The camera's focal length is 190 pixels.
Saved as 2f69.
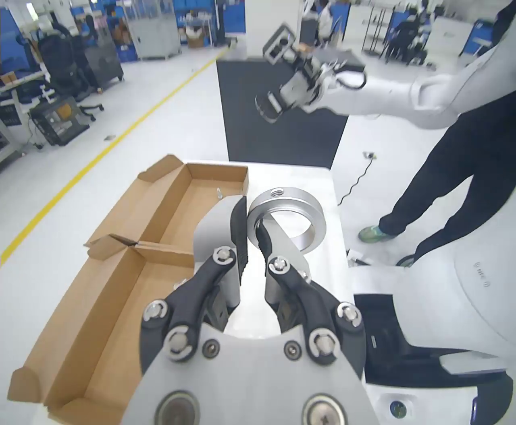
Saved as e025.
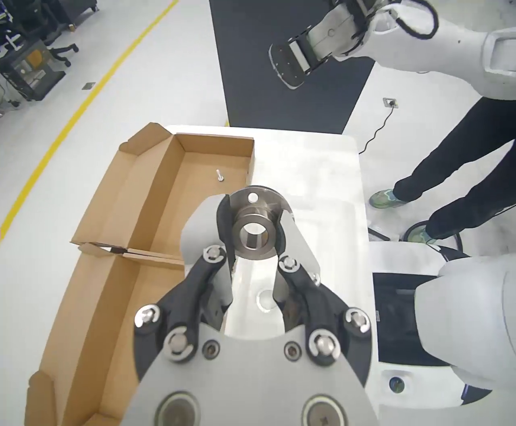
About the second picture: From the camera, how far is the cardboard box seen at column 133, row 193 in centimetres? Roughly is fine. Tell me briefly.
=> Approximately 48 cm.
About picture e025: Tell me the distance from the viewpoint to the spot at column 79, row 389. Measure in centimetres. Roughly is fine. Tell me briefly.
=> Somewhere near 30 cm.
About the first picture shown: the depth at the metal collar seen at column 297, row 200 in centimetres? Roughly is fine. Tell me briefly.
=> 12 cm from the camera.
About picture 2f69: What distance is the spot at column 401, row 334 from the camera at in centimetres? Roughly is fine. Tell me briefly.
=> Maybe 69 cm.
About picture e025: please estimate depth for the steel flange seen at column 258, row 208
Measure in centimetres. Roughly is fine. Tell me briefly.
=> It's roughly 12 cm from the lens.
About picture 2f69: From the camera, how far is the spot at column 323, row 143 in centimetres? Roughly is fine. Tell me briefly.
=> The depth is 123 cm.
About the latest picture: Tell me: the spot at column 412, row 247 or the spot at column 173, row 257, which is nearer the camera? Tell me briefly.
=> Going with the spot at column 173, row 257.
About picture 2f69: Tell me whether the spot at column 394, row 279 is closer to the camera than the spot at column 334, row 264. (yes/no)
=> No
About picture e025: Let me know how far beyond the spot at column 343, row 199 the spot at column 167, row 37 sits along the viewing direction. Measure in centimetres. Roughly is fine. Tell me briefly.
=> About 179 cm further away.
